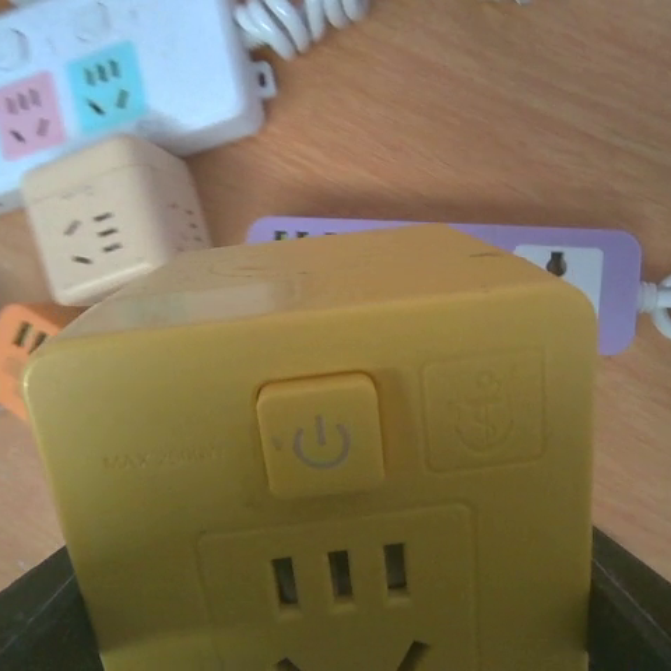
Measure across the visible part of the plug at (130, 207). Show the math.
Physical size ~ 7.1 cm
Opposite edges: (39, 246), (192, 182)
Size in pixels = sqrt((192 - 39)**2 + (246 - 182)**2) = 166 px
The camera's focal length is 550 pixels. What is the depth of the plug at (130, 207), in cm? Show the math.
Depth = focal length * physical size / size in pixels = 550 * 7.1 / 166 = 23.5 cm
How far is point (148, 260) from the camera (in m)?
0.21
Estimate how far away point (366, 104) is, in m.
0.25
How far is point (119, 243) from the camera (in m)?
0.21
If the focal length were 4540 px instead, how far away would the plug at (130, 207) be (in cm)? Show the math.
Depth = focal length * physical size / size in pixels = 4540 * 7.1 / 166 = 194.2 cm
